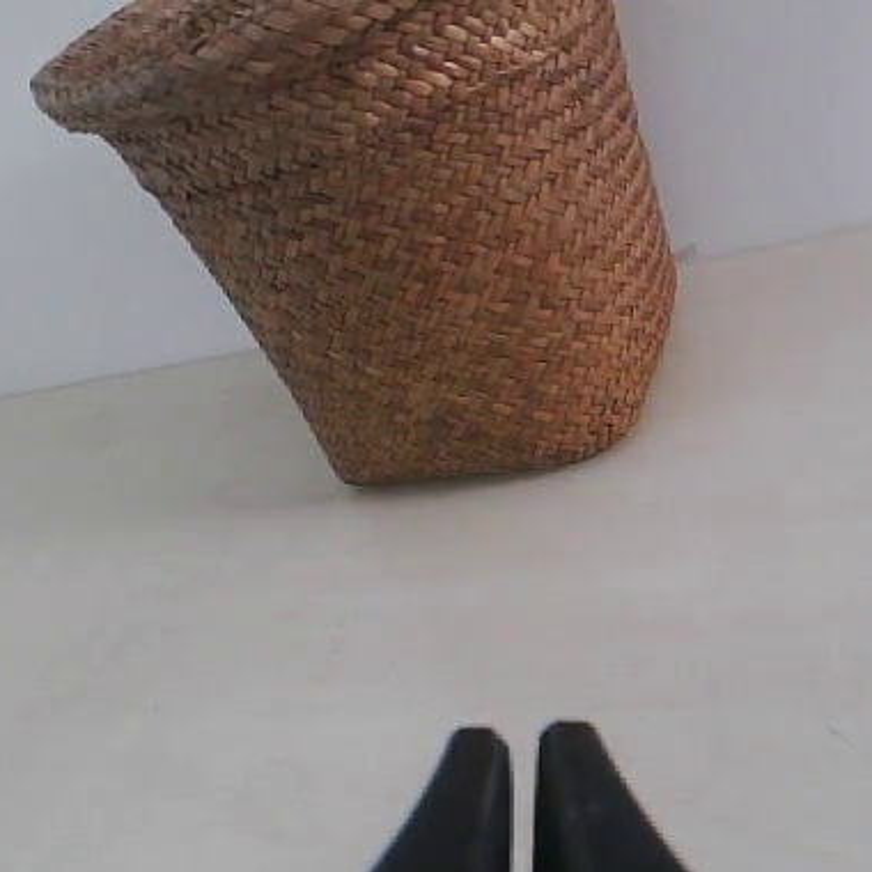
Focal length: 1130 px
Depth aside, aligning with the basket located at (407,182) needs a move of 40mm left and 36mm up.
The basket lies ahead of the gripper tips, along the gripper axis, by 348mm.
